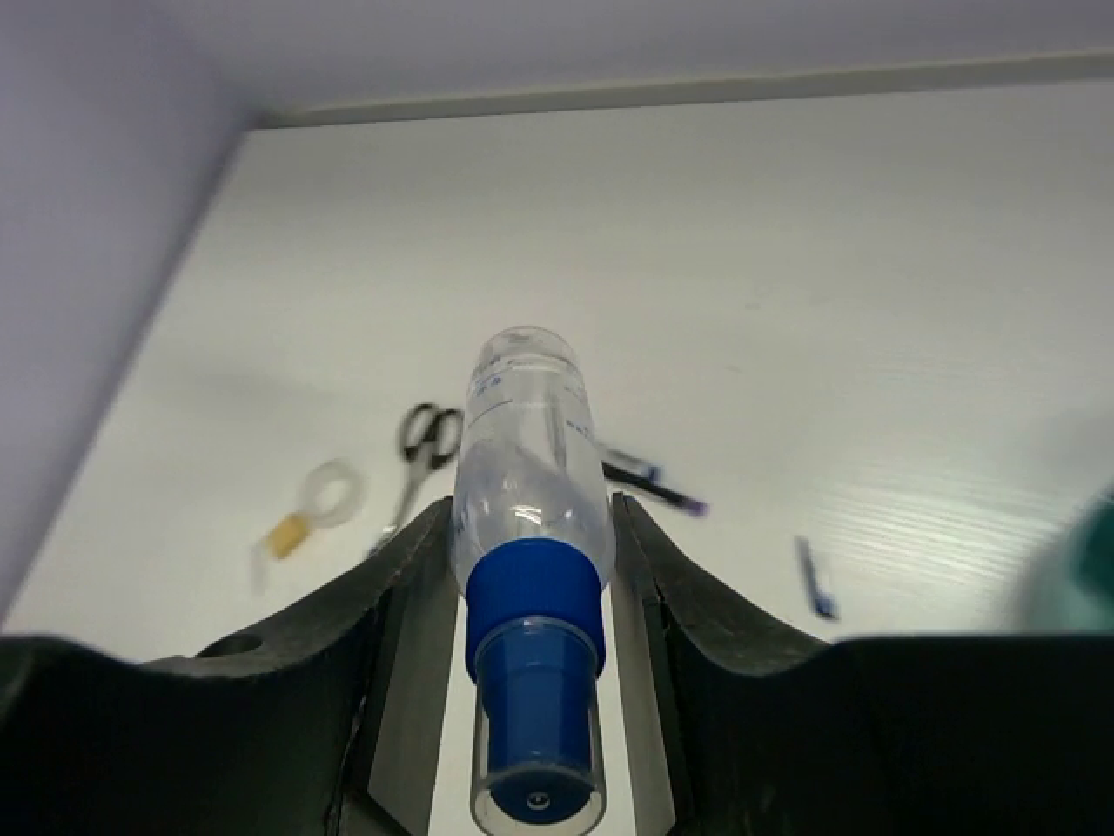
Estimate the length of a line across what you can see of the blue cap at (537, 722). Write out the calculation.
True size ~ 1.4 cm
Opposite edges: (488, 722), (590, 722)
Size in the image = 590 - 488 = 102 px
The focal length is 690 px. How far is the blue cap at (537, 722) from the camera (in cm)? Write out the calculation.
Distance = focal length * true size / size in the image = 690 * 1.4 / 102 = 9.5 cm
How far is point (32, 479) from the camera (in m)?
0.697
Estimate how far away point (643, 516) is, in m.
0.129
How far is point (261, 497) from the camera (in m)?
0.597
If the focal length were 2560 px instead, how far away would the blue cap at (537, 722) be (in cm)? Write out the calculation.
Distance = focal length * true size / size in the image = 2560 * 1.4 / 102 = 35.1 cm
